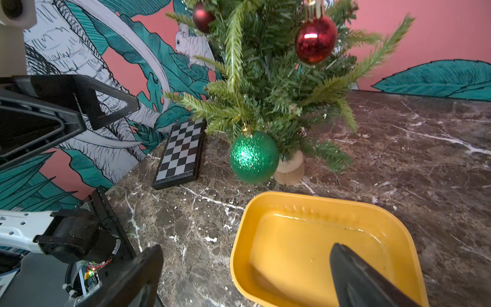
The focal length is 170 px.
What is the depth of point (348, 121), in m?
0.236
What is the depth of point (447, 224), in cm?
27.4
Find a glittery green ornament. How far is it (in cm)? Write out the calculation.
Position in the image: (254, 154)
Opposite edges: (230, 164), (278, 151)
Apparent size = sqrt((278 - 230)^2 + (164 - 151)^2) = 50 px
Real size: about 5.4 cm
Distance from the camera = focal length * real size / apparent size = 170 * 5.4 / 50 = 18.4 cm
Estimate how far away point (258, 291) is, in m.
0.280
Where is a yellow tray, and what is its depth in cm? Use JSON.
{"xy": [292, 227], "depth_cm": 33.6}
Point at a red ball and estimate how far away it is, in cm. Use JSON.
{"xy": [316, 40], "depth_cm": 11.7}
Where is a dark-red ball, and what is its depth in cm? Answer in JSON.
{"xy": [203, 16], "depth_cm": 16.9}
